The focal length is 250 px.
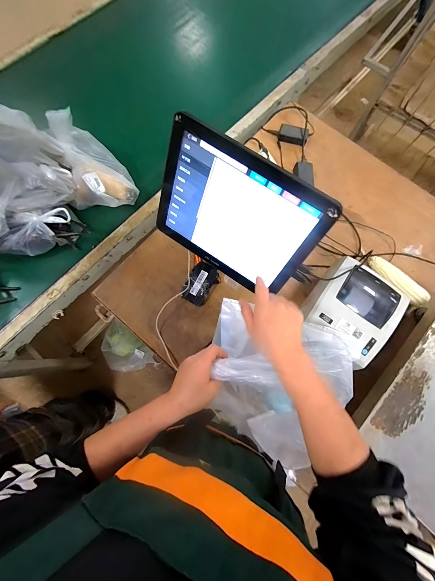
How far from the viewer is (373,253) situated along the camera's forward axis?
78.2cm

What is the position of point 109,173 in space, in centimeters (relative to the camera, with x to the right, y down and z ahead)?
(-31.9, -34.6, 73.7)

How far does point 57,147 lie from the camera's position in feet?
2.429

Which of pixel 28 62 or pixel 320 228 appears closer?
pixel 320 228

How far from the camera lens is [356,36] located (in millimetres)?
1044

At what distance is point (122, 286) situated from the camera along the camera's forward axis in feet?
2.387

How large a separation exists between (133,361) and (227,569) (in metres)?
1.195

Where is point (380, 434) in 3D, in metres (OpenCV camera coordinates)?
(0.355, 0.314, 0.541)

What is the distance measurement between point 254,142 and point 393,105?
0.689 m

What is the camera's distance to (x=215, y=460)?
42.3cm

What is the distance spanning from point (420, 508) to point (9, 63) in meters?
1.737

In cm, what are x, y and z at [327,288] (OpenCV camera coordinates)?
(26.3, -0.5, 59.4)

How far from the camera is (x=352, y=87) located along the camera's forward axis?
163.8cm

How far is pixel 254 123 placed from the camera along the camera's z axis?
2.871ft

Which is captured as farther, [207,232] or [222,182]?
[207,232]

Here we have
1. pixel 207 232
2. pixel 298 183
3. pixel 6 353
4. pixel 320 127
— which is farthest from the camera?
pixel 320 127

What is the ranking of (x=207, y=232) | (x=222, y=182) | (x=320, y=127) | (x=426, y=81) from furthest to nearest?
(x=426, y=81), (x=320, y=127), (x=207, y=232), (x=222, y=182)

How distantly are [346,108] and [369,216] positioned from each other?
1.481 metres

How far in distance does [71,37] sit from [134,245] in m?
0.882

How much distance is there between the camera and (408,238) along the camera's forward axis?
774 millimetres

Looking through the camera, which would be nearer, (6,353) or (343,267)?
(343,267)

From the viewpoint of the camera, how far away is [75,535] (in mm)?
215

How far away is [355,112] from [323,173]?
1406mm
